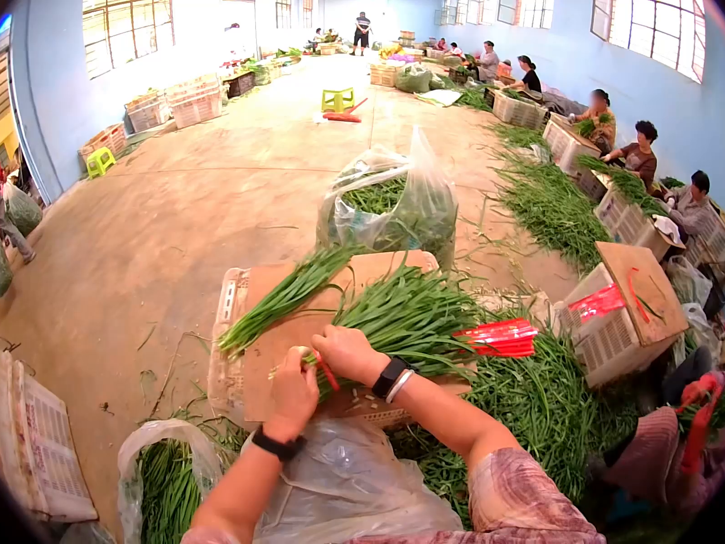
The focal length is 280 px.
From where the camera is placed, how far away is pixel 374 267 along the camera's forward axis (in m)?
0.680

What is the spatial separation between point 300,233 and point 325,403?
0.973 m

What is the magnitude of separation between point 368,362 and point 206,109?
3.116 metres

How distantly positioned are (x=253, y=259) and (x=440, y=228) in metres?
0.800

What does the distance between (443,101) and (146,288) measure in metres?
3.562

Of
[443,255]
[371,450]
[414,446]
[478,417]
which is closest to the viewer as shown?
[478,417]

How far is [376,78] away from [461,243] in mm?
3249

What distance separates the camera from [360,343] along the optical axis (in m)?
0.407

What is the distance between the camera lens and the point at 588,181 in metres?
1.795

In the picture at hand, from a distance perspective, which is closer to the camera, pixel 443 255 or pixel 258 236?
pixel 443 255

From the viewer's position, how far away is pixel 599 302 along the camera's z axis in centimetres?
68.2

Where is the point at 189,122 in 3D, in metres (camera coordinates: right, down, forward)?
(-1.831, -1.537, 2.182)

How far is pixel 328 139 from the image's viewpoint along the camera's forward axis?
198.1 centimetres

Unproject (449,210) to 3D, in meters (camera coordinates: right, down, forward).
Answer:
(0.269, -0.188, 0.818)

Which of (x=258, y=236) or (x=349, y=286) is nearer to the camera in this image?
(x=349, y=286)

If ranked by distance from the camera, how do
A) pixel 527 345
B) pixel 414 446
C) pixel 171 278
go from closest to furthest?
pixel 527 345 < pixel 414 446 < pixel 171 278

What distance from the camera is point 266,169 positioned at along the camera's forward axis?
1.663 meters

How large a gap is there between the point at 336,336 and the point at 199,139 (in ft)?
8.187

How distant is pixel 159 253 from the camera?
1.099 meters

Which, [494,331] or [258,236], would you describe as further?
[258,236]

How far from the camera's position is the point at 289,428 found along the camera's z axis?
0.329m

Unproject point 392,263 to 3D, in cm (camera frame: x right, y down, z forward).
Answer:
(7.3, -1.9, 67.1)

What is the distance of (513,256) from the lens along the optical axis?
1265 millimetres
